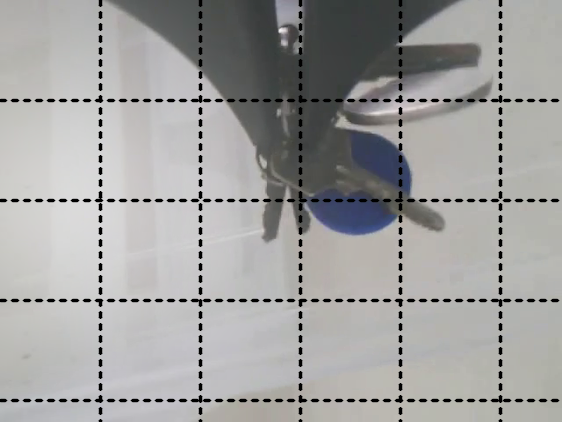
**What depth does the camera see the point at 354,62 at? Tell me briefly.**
About 7.7cm.

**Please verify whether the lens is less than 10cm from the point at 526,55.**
No

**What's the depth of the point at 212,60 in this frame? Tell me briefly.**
Roughly 7.7cm from the viewpoint.

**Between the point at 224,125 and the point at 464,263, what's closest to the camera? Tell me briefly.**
Should be the point at 464,263.

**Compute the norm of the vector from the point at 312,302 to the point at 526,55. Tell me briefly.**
Close to 17.6cm.

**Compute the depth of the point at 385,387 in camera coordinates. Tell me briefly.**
24.3cm or so.

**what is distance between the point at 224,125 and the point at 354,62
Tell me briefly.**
Approximately 20.4cm.

